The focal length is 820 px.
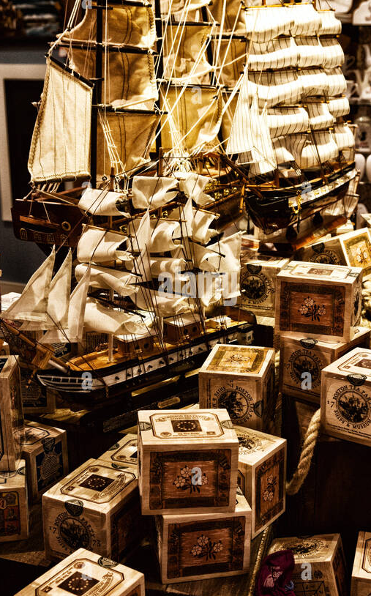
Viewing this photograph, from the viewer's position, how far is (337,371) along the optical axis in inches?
91.5

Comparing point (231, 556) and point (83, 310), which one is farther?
point (83, 310)

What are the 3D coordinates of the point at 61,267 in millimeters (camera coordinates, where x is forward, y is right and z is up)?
(2652, -398, 97)

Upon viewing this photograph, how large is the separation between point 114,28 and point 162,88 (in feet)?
1.36

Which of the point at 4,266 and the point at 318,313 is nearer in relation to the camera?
the point at 318,313

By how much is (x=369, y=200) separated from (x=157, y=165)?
2397mm

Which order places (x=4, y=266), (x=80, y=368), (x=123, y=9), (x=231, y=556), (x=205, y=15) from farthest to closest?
(x=4, y=266)
(x=205, y=15)
(x=123, y=9)
(x=80, y=368)
(x=231, y=556)

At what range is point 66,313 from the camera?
8.38 feet

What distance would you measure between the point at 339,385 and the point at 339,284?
333 millimetres

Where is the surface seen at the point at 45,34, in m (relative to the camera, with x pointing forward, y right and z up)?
(5.80, -0.98, 1.84)

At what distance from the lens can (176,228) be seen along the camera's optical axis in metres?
2.72

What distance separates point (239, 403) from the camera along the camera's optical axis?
240 centimetres

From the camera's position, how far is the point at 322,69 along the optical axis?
382 centimetres

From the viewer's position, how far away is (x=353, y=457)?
7.79ft

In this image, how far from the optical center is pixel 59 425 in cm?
244

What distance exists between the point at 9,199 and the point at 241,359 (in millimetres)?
4155

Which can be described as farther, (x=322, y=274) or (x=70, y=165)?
(x=70, y=165)

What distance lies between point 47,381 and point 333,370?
836 mm

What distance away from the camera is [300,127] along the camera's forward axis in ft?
11.8

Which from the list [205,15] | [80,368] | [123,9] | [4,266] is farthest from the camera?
[4,266]

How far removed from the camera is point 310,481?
7.97ft

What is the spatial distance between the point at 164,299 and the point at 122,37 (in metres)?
0.98

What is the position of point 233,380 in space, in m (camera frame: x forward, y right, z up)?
(2.38, 0.14, -0.24)
